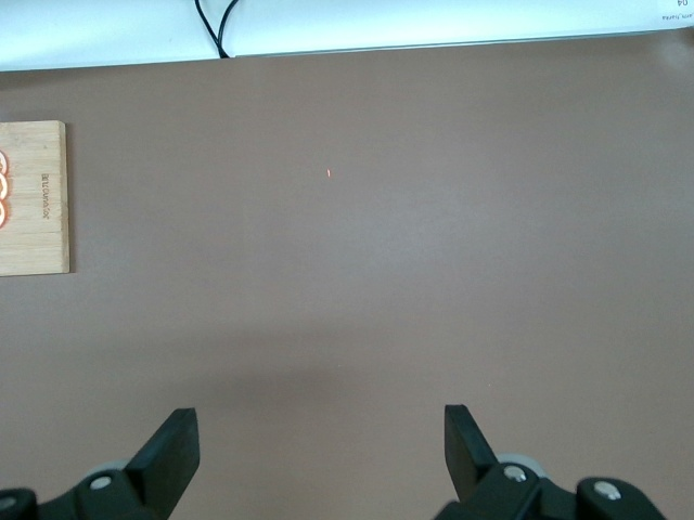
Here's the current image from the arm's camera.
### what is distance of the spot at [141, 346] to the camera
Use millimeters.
652

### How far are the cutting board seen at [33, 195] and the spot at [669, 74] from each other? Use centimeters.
101.2

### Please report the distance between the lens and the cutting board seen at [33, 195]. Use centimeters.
64.1

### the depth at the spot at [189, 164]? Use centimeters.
65.9

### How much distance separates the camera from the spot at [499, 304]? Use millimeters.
650

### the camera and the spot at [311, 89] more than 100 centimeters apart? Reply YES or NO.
NO

